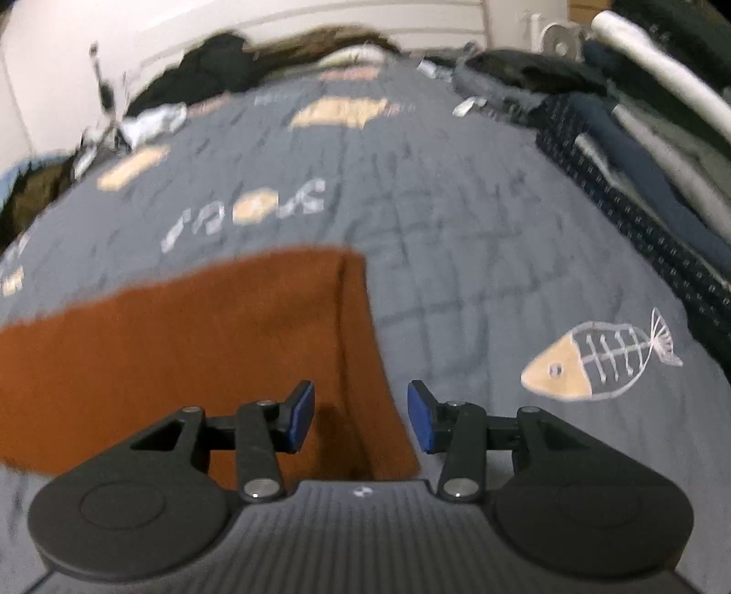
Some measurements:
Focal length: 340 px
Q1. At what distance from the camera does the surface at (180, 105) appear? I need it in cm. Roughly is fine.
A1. 96

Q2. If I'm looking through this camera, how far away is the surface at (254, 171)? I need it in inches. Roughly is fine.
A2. 18

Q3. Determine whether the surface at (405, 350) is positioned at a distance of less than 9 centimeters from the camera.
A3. no

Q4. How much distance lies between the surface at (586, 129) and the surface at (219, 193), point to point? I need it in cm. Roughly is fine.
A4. 47

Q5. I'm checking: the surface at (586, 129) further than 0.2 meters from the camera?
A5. yes

